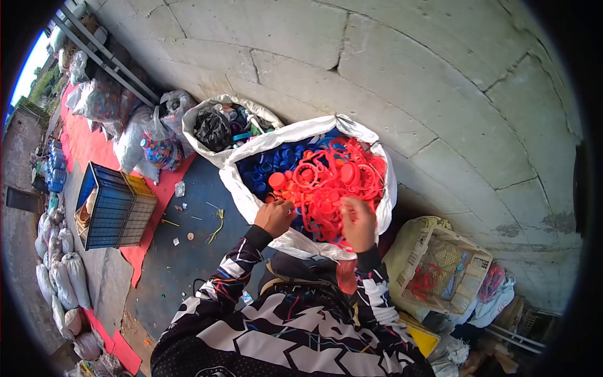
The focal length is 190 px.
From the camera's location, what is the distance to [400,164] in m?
0.662

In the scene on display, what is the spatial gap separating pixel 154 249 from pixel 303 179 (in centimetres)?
175.0

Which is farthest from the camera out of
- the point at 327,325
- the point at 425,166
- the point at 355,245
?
the point at 425,166

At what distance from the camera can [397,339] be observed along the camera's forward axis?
0.248m

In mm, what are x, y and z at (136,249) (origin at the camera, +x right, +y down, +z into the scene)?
(-1653, 625, 1420)

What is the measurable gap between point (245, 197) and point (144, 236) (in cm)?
167.9

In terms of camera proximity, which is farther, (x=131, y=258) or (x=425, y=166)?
(x=131, y=258)

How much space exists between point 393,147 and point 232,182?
53.9cm

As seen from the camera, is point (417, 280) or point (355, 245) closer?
point (355, 245)

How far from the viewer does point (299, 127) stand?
0.584 meters

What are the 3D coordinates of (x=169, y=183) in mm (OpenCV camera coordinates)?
(-1121, -55, 1457)

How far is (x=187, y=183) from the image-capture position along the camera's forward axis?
146.3 centimetres

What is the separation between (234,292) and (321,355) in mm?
247

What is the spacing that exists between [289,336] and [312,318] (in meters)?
0.081

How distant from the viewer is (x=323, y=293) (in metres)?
0.469

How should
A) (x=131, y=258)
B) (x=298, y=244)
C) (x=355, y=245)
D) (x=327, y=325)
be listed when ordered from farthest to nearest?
(x=131, y=258) → (x=298, y=244) → (x=355, y=245) → (x=327, y=325)

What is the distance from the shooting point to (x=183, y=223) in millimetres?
1433

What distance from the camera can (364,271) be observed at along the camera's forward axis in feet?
1.194

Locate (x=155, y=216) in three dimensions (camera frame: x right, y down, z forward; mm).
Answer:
(-1335, 253, 1472)

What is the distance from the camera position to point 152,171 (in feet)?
4.571

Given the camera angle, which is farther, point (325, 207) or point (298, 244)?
point (325, 207)

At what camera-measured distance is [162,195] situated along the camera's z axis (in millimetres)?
1469

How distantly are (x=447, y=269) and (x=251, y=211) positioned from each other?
100.2 centimetres
